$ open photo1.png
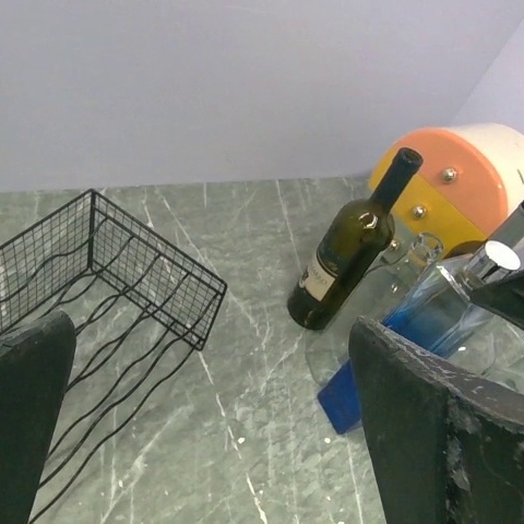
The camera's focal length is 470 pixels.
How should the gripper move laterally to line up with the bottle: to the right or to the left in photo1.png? right
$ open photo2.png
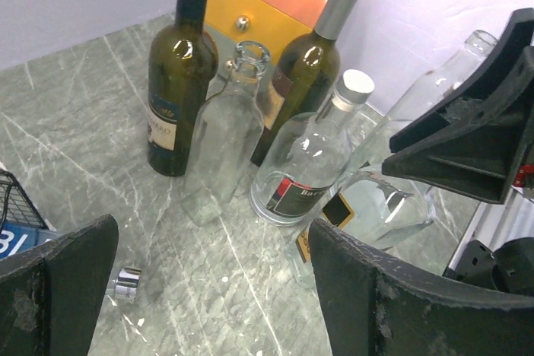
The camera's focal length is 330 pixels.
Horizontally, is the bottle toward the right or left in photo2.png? left
